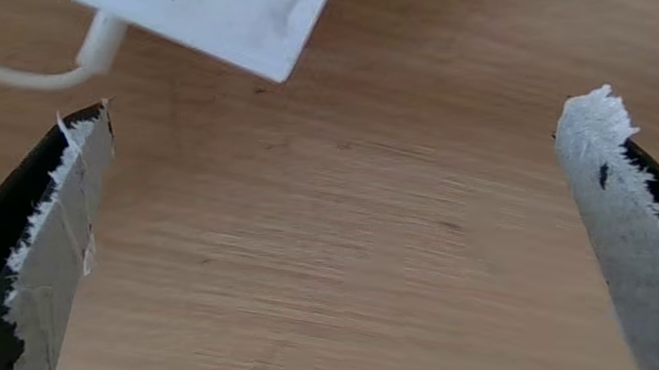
Find the depth of point [488, 88]. I need it in cm. Leave out the unit.
Answer:
18.1
From this vantage point, how far off is point [147, 225] in cm? Leave out the unit.
Answer:
17.9
Which is the closer of the two, point [297, 274] or point [170, 107]?
Answer:
point [170, 107]
How far is point [332, 259] from me, looking through this camera in cm? Leave out the unit.
Answer:
19.6
